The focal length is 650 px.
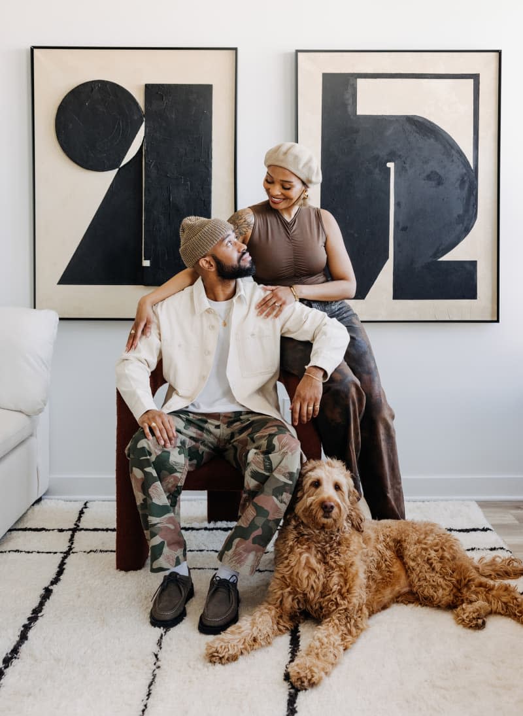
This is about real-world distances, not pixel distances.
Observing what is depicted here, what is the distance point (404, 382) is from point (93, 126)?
186cm

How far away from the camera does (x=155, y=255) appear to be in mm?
2945

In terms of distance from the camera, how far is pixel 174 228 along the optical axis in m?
2.93

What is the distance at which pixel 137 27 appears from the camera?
289 centimetres

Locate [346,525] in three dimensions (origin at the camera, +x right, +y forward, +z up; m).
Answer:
(0.25, 1.88, -0.48)

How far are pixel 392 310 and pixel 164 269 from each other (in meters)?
1.07

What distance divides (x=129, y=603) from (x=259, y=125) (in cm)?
208

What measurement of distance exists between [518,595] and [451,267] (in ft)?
5.12

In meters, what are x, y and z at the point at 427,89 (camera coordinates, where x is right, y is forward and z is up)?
(0.74, 2.90, 1.20)

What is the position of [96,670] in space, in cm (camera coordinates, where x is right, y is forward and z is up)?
(-42, 166, -80)

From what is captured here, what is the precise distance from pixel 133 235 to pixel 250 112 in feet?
2.53

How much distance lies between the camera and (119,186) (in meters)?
2.94

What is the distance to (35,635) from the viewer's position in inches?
71.9

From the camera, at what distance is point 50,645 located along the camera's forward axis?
1.78 meters

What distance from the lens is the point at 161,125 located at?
114 inches

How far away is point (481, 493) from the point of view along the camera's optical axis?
3.11m

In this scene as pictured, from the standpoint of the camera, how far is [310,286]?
2.41 m

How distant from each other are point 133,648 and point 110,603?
0.95ft

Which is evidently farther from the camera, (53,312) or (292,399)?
(53,312)

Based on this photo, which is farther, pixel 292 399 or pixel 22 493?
pixel 22 493
